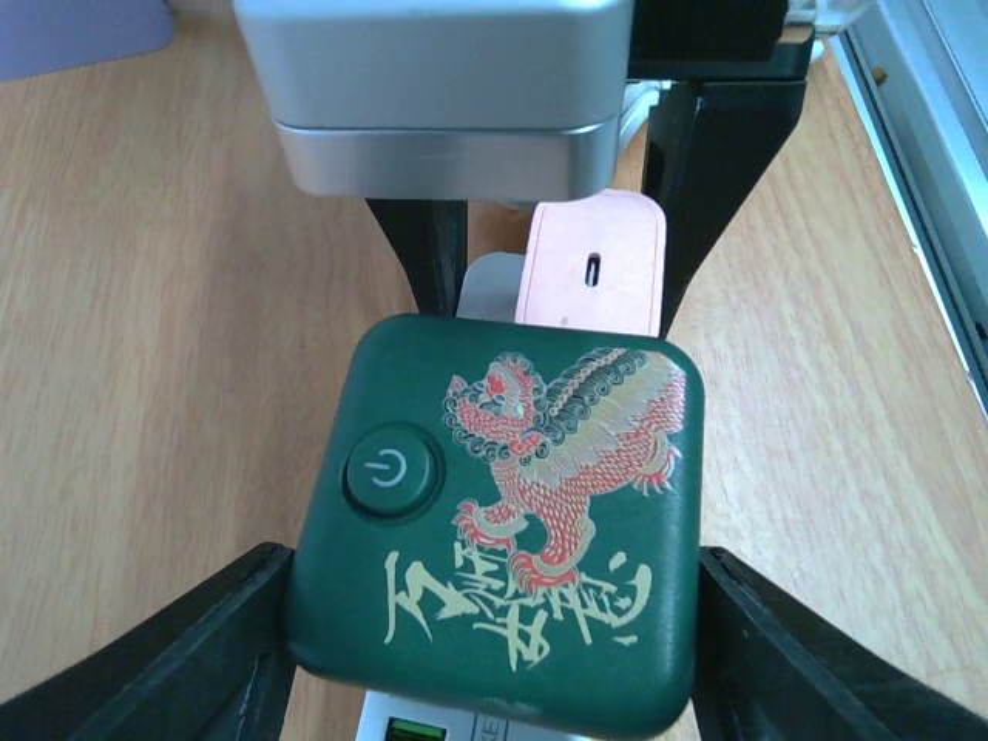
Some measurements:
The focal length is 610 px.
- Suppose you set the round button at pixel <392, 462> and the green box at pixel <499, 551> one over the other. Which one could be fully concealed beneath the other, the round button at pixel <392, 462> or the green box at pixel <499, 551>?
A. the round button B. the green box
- A
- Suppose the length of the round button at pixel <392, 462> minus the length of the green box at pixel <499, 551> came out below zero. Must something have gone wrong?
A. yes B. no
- B
